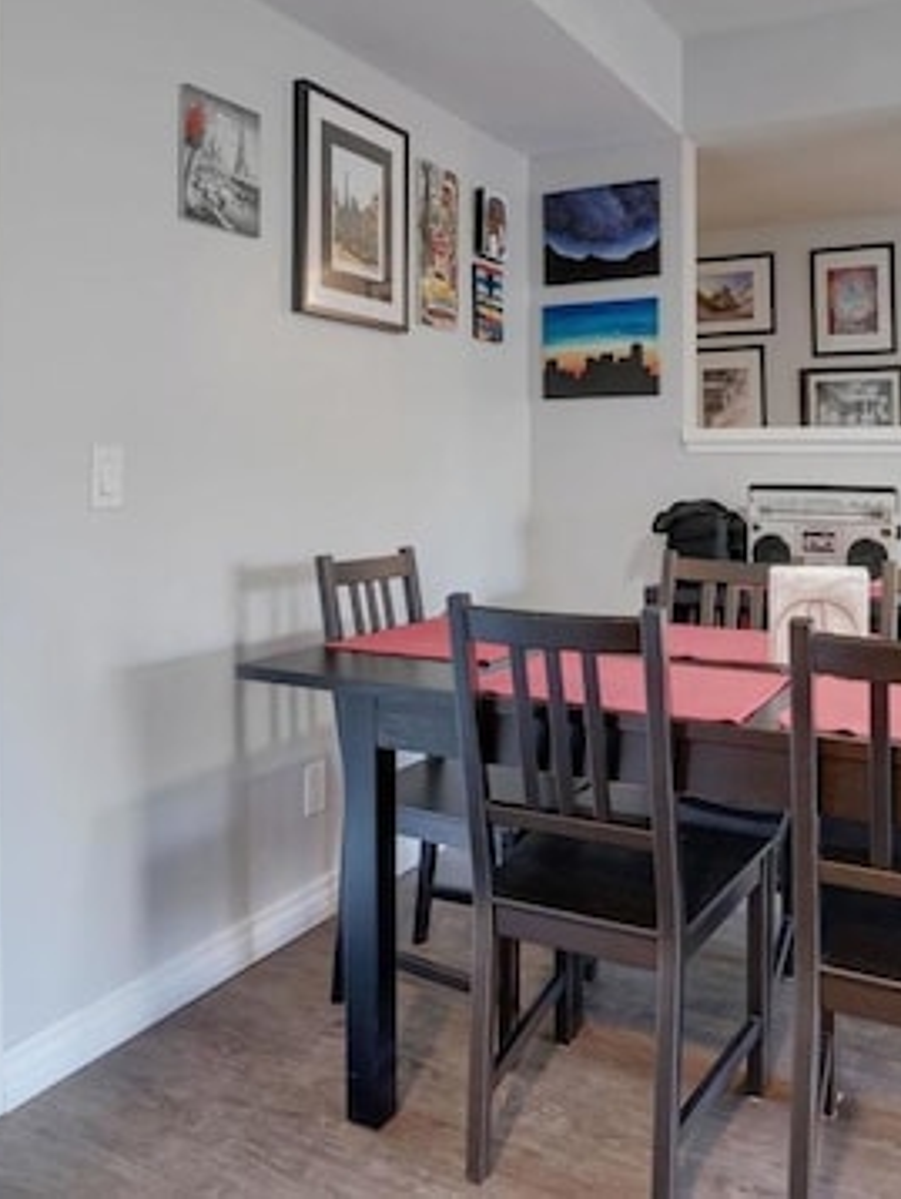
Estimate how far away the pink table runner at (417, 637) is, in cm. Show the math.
Edge pixels: (336, 649), (502, 646)
Real size ≈ 34.6 cm
Size in pixels = √((502 − 336)² + (649 − 646)²) = 166 px
Focal length ≈ 1040 px
Depth = focal length × real size / size in pixels = 1040 × 34.6 / 166 = 216.8 cm
